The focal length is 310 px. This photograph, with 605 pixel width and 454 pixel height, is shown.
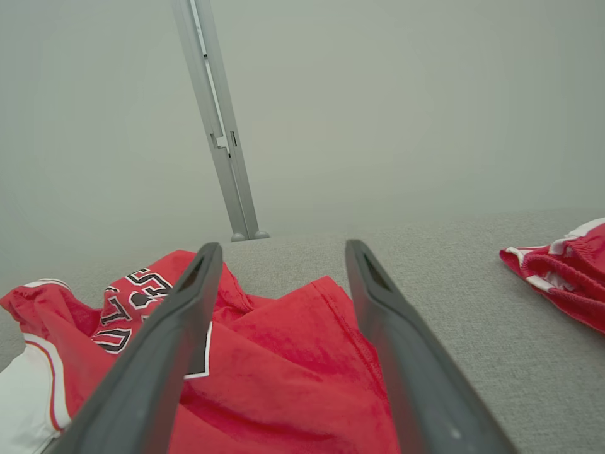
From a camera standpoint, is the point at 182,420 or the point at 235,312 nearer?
the point at 182,420

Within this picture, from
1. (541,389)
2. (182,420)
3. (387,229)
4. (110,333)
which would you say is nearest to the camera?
(182,420)

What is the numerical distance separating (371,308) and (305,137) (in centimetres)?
65.9

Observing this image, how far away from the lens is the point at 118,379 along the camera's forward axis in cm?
5.9

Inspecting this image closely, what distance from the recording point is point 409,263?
36.7 cm

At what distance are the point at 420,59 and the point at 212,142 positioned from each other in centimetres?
47.1

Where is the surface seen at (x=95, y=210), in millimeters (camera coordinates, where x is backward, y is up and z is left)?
(-815, 45, 577)

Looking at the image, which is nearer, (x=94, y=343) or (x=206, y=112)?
(x=94, y=343)

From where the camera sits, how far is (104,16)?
611 millimetres

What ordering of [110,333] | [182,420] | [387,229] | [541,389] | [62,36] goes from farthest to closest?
[62,36] → [387,229] → [110,333] → [541,389] → [182,420]

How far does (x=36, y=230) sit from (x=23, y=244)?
0.290 feet

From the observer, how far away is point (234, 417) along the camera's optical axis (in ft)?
0.677

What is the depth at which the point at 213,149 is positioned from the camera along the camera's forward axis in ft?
2.388

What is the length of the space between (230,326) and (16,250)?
1.053 metres

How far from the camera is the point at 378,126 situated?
2.259 feet

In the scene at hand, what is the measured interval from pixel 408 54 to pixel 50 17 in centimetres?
77.1

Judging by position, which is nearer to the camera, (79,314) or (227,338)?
(227,338)

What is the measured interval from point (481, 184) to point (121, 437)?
32.08 inches

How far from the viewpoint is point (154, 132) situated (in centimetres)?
71.7

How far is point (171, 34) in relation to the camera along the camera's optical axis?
625mm

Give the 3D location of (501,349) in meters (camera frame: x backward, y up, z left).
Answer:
(-0.252, -0.095, -0.153)

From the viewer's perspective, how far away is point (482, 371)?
9.32 inches

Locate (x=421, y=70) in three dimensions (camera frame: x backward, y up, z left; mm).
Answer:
(-640, 312, -237)
